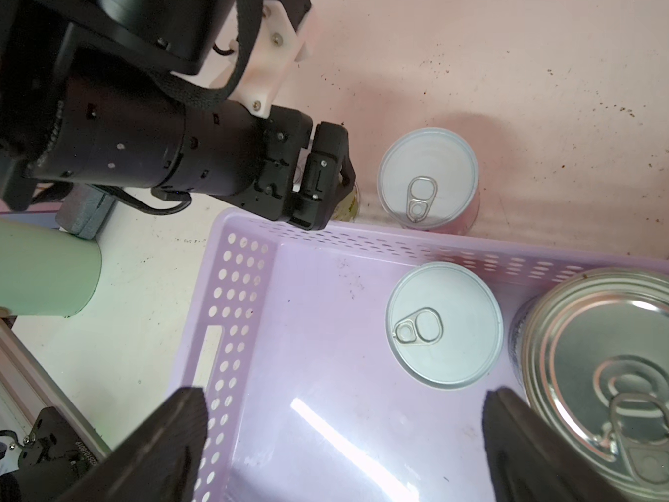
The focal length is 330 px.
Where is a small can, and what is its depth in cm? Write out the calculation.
Location: (427, 182)
Endpoints: (378, 174), (478, 184)
Size in pixels = √((478 - 378)² + (184 - 174)²) = 100 px
Physical size ≈ 7.6 cm
Distance = focal length · physical size / size in pixels = 330 · 7.6 / 100 = 25.1 cm
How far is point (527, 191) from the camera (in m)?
0.280
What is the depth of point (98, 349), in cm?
41.8
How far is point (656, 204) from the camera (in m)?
0.245
